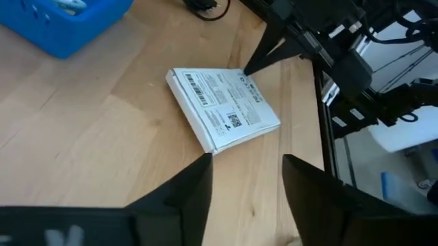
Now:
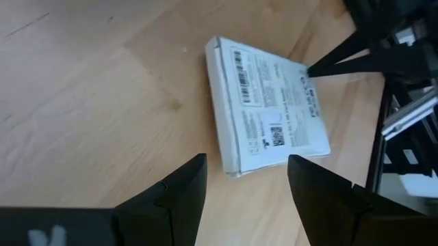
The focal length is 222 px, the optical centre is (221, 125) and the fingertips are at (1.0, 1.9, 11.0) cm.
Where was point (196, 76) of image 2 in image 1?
[166, 99]
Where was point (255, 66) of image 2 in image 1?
[203, 80]
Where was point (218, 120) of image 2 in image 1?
[190, 121]
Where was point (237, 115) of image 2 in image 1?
[202, 114]
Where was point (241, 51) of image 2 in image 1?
[190, 73]
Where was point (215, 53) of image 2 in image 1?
[174, 79]
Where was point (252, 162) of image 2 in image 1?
[222, 140]
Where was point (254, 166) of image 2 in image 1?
[225, 143]
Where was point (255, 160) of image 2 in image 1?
[224, 139]
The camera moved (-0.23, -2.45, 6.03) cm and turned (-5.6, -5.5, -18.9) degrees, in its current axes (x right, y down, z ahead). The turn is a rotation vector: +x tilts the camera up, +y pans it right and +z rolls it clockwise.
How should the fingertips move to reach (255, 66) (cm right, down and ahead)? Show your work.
Same point in image 1: (203, 80)
Lens distortion: small
Corrected for the turn = (203, 80) rotated by (5.6, 5.5, 18.9) degrees = (243, 57)
Disparity in x = 243 - 255 = -12 px
Pixels from centre = 243 - 221 = 22 px
Depth = (focal length × move right - pixels from centre × move ahead) / disparity = (222 × (-0.23) - 22 × 6.03) / (-12) = (-51.06 - 132.66) / (-12) = -183.72 / (-12) = 15.3 cm
Right of the camera = (x - centre x) × depth / focal length = (255 - 221) × 15.3 / 222 = 2.3 cm
Down from the camera = (y - centre y) × depth / focal length = (66 - 125) × 15.3 / 222 = -4.1 cm
Offset = (right, down, depth) - fingertips = (2.3, -4.1, 15.3) - (1.0, 1.9, 11.0) = (1.3, -6.0, 4.3) cm
Would the fingertips close on that exact spot? no
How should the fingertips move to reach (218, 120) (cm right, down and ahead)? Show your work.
Same point in image 1: (190, 121)
Lens distortion: small
Corrected for the turn = (190, 121) rotated by (5.6, 5.5, 18.9) degrees = (217, 93)
Disparity in y = 93 - 120 = -27 px
Pixels from centre = 93 - 125 = -32 px
Depth = (focal length × move down - pixels from centre × move ahead) / disparity = (222 × (-2.45) - (-32) × 6.03) / (-27) = (-543.9 - (-192.96)) / (-27) = -350.94 / (-27) = 13.0 cm
Right of the camera = (x - centre x) × depth / focal length = (218 - 221) × 13.0 / 222 = -0.2 cm
Down from the camera = (y - centre y) × depth / focal length = (120 - 125) × 13.0 / 222 = -0.3 cm
Offset = (right, down, depth) - fingertips = (-0.2, -0.3, 13.0) - (1.0, 1.9, 11.0) = (-1.2, -2.2, 2.0) cm
Would the fingertips close on that exact spot? no
